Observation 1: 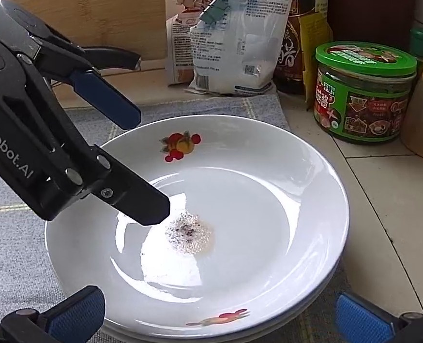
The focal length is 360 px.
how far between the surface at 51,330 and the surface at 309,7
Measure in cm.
37.9
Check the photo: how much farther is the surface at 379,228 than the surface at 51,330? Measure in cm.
15.7
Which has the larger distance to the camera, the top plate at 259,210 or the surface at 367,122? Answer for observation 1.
surface at 367,122
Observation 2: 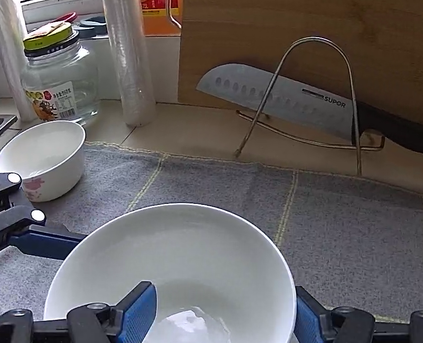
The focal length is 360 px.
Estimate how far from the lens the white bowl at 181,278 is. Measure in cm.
16.6
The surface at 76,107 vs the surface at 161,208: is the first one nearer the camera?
No.
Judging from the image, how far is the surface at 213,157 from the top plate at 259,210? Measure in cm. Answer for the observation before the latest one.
6.8
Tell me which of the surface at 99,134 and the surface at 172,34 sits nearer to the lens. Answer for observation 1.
surface at 99,134
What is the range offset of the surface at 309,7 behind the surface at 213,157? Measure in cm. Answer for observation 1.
8.0
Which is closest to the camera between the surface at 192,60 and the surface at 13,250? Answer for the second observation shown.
surface at 13,250
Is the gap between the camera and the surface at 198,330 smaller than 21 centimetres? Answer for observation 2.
Yes.
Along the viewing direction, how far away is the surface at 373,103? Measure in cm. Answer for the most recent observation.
34.5
